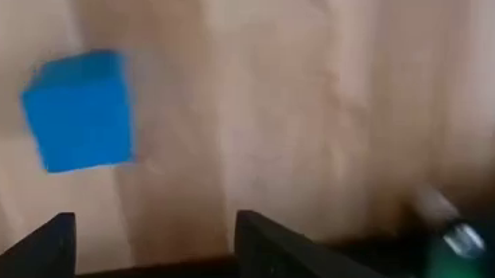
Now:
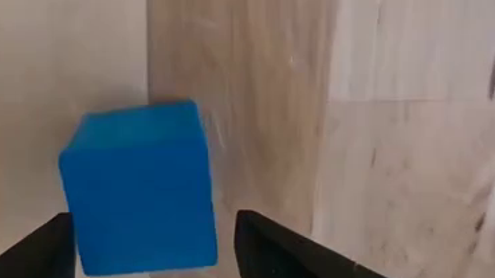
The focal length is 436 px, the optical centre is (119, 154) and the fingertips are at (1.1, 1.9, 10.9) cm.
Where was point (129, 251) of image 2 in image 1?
[82, 151]
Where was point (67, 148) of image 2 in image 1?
[26, 91]
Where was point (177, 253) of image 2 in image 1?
[110, 152]
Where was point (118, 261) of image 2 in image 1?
[72, 161]
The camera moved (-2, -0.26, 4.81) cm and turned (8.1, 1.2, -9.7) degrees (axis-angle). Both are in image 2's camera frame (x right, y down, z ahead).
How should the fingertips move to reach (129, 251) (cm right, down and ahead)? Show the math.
In image 1: (82, 151)
Lens distortion: small
With the camera's turn undone = (82, 151) rotated by (-8.1, -1.2, 9.7) degrees = (68, 206)
Parallax in x = 68 - 129 = -61 px
Pixels from centre = 68 - 119 = -51 px
Depth = (focal length × move right - pixels from centre × move ahead) / parallax = (436 × (-2) - (-51) × 4.81) / (-61) = (-872 - (-245.31)) / (-61) = -626.69 / (-61) = 10.3 cm
Right of the camera = (x - centre x) × depth / focal length = (129 - 119) × 10.3 / 436 = 0.2 cm
Down from the camera = (y - centre y) × depth / focal length = (251 - 154) × 10.3 / 436 = 2.3 cm
From the fingertips = (right, down, depth) - fingertips = (0.2, 2.3, 10.3) - (1.1, 1.9, 10.9) = (-0.9, 0.4, -0.6) cm
Would the fingertips close on that exact spot? yes
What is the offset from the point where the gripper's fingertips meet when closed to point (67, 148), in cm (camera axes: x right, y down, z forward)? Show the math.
In image 1: (26, 91)
Lens distortion: small
With the camera's turn undone = (26, 91) rotated by (-8.1, -1.2, 9.7) degrees = (24, 137)
Parallax in x = 24 - 67 = -43 px
Pixels from centre = 24 - 119 = -95 px
Depth = (focal length × move right - pixels from centre × move ahead) / parallax = (436 × (-2) - (-95) × 4.81) / (-43) = (-872 - (-456.95)) / (-43) = -415.05 / (-43) = 9.7 cm
Right of the camera = (x - centre x) × depth / focal length = (67 - 119) × 9.7 / 436 = -1.2 cm
Down from the camera = (y - centre y) × depth / focal length = (148 - 154) × 9.7 / 436 = -0.1 cm
From the fingertips = (right, down, depth) - fingertips = (-1.2, -0.1, 9.7) - (1.1, 1.9, 10.9) = (-2.3, -2.0, -1.2) cm
Would the fingertips close on that exact spot? no
